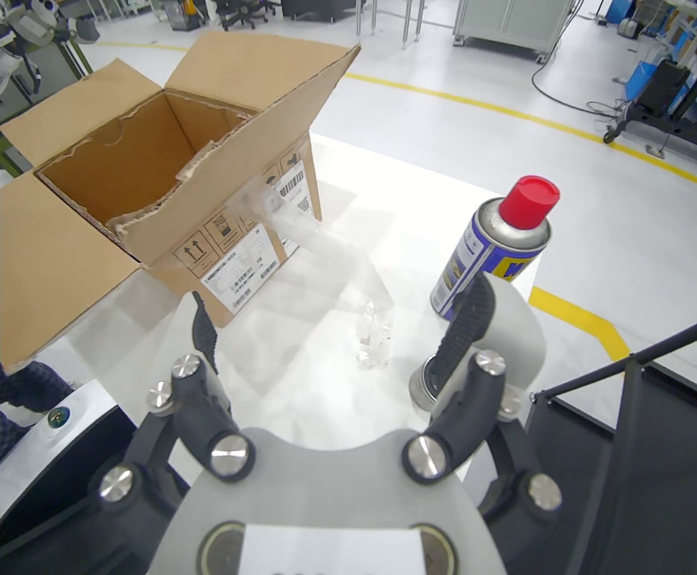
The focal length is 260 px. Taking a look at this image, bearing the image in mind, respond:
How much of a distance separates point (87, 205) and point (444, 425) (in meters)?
0.56

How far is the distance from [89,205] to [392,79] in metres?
2.68

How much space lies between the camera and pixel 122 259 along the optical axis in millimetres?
224

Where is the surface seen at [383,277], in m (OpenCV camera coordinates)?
(0.068, 0.001, 0.386)

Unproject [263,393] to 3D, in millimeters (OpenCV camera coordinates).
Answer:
(-91, 143, 318)

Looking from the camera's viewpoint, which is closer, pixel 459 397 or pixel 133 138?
pixel 459 397

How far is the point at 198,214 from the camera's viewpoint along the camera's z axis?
220mm

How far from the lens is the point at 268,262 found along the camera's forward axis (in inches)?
14.84

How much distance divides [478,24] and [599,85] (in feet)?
4.22

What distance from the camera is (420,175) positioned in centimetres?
49.4

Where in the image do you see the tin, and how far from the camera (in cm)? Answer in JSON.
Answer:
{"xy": [421, 382], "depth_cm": 26.6}

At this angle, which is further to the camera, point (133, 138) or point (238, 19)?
point (238, 19)

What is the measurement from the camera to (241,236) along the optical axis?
30.4 centimetres

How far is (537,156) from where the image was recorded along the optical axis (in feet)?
5.04

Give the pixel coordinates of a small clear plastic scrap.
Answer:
[373,338]

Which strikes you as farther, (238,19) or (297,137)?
(238,19)

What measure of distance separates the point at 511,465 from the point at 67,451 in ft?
2.41

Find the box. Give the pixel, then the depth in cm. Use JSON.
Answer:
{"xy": [71, 262], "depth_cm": 22.2}

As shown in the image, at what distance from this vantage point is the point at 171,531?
45mm

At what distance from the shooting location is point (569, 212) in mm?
1262
